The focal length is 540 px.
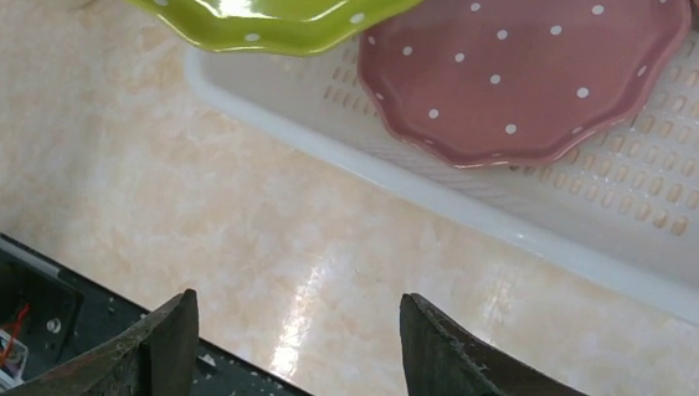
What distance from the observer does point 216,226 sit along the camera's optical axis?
0.44 meters

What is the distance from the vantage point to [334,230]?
39.7cm

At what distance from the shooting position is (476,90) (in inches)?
14.06

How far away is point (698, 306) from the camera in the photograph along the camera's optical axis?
0.21 metres

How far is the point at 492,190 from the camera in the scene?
1.147ft

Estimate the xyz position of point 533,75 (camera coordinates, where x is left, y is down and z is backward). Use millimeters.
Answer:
(-113, -76, -344)

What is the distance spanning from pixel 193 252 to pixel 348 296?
0.491 ft

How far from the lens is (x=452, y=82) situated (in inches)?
14.39

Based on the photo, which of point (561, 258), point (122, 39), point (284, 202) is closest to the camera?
point (561, 258)

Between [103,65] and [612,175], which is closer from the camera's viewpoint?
[612,175]

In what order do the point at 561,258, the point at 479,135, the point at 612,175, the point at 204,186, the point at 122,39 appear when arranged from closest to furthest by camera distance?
the point at 561,258, the point at 612,175, the point at 479,135, the point at 204,186, the point at 122,39

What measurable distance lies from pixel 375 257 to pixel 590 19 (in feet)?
0.66

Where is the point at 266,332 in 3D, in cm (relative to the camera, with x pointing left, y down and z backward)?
(6.4, 10.3, -40.2)

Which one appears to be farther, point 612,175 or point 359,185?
point 359,185

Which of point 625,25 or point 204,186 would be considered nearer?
point 625,25

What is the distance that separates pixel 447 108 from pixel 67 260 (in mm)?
394

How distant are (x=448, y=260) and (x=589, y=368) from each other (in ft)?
0.34

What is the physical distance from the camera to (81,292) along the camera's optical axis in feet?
1.61

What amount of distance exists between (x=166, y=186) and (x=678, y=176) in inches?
15.14

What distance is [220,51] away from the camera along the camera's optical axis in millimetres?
247

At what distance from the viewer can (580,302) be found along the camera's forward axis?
32.0 cm

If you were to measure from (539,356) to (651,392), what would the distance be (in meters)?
0.06

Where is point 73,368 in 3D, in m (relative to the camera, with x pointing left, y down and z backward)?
(0.048, 0.029, -0.088)
